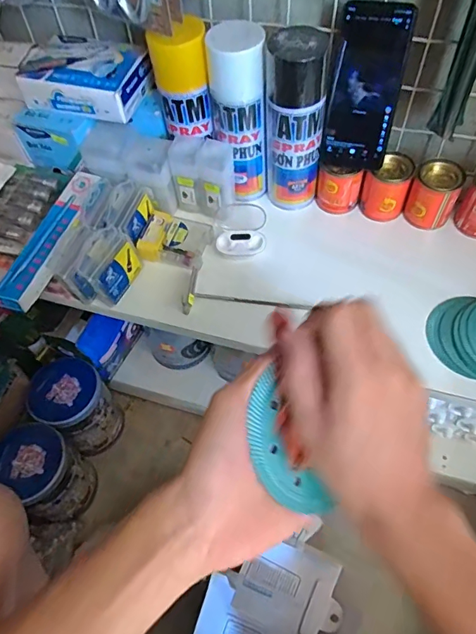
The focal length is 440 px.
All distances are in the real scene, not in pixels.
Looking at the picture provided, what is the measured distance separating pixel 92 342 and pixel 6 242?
0.723 feet

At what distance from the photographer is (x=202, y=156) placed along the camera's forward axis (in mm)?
538

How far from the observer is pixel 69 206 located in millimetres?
553

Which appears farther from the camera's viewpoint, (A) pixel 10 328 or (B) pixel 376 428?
(A) pixel 10 328

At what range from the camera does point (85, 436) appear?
0.736m

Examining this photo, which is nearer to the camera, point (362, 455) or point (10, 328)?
point (362, 455)

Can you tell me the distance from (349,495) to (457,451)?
0.542m

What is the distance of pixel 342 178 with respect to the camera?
551 mm

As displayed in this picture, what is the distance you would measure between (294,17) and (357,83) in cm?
10.4

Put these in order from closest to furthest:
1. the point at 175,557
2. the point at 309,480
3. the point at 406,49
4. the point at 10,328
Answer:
the point at 175,557, the point at 309,480, the point at 406,49, the point at 10,328

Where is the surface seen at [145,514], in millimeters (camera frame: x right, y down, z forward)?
(-52, 112, 252)

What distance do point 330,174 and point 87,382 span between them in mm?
482

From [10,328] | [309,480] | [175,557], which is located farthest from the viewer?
[10,328]

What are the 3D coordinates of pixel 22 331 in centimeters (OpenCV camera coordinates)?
(-40.6, 2.7, 83.6)

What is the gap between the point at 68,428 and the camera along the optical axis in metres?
0.693

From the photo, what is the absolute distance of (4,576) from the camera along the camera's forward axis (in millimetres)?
285

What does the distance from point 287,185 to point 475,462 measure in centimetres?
52.0

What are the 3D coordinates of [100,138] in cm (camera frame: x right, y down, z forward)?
(-17.5, -22.7, 56.6)

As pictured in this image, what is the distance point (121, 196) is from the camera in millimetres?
553

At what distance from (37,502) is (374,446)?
21.64 inches

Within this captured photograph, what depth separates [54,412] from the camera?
0.691m

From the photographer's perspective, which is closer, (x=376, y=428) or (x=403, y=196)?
(x=376, y=428)

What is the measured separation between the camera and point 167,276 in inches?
21.98
